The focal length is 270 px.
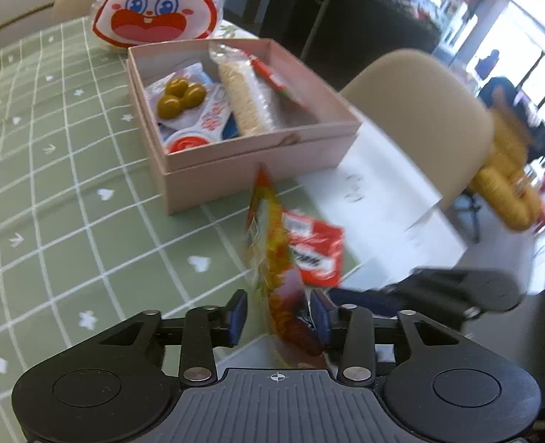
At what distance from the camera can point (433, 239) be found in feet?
0.945

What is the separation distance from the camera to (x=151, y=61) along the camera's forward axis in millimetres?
256

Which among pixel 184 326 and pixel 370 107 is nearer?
pixel 184 326

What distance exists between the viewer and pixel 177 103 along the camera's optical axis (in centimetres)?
23.7

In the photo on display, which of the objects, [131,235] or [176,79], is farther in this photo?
[176,79]

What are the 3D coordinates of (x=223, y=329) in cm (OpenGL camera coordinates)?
(-1.7, -3.8, -8.8)

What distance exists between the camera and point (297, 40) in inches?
76.95

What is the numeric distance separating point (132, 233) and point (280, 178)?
0.476ft

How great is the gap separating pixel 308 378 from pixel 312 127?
0.201m

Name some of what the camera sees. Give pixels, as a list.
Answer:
- foil snack packet [276, 245]

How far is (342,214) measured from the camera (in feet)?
0.875

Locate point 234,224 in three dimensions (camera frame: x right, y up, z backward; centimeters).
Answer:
(-3.2, -0.3, -22.4)

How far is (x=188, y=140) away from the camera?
219mm

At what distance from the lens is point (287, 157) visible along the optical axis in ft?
0.773

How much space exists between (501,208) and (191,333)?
184.9 centimetres

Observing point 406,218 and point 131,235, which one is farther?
point 406,218

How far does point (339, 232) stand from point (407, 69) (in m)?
0.569

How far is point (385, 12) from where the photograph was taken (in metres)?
1.351
